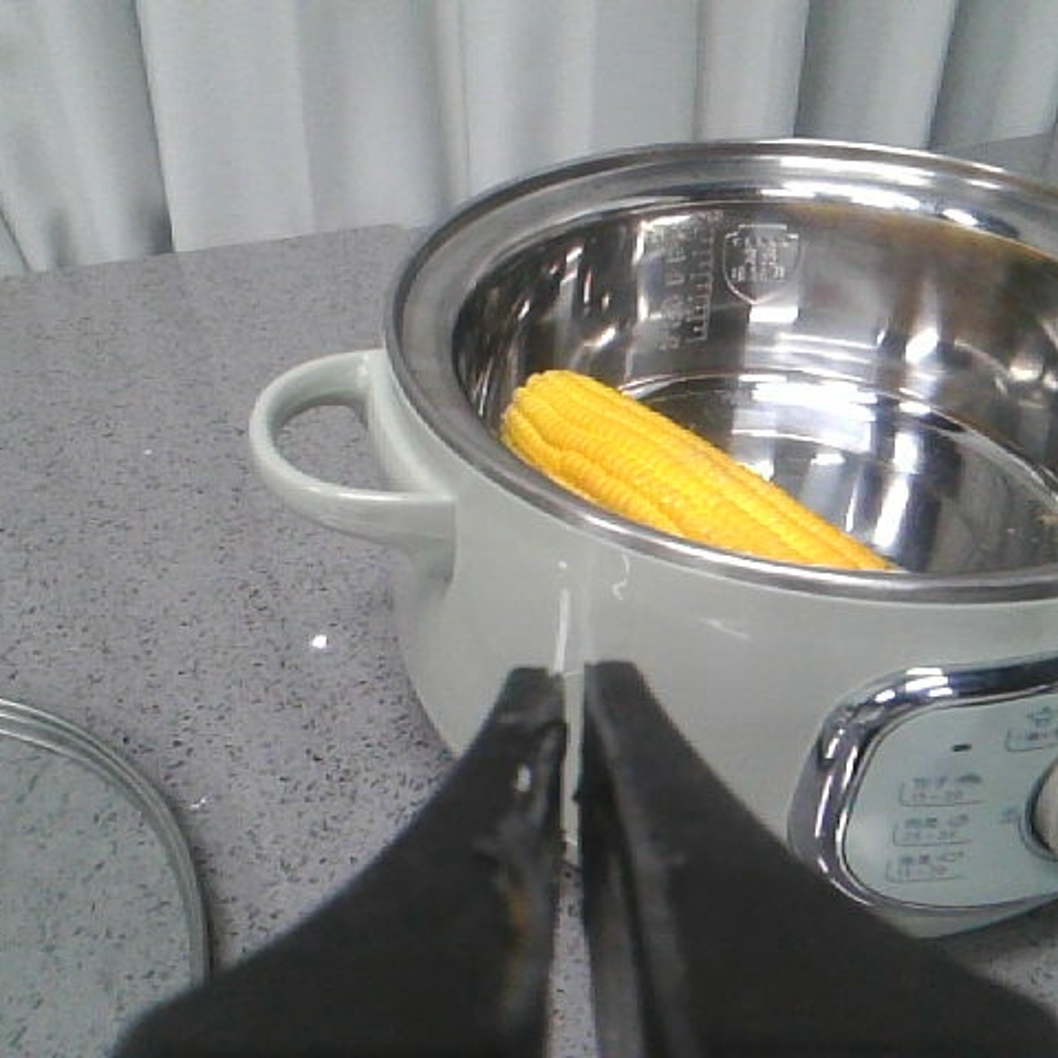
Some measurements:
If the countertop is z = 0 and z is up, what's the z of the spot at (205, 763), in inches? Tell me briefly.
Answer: It's 0.0 inches up.
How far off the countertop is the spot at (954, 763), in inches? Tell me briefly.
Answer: It's 3.8 inches up.
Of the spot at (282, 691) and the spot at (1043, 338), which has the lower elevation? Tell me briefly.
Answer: The spot at (282, 691) is lower.
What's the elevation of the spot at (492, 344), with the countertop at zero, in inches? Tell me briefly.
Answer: Its height is 4.1 inches.
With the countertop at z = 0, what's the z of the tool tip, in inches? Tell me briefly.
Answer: The drop is 7.2 inches.
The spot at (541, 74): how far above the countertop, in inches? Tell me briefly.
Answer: It's 3.2 inches up.
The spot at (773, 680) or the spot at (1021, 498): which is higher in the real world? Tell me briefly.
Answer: It's the spot at (773, 680).
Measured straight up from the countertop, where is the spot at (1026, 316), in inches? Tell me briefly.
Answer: It's 4.1 inches up.
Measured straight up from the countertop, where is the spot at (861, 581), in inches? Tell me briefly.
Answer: It's 5.3 inches up.
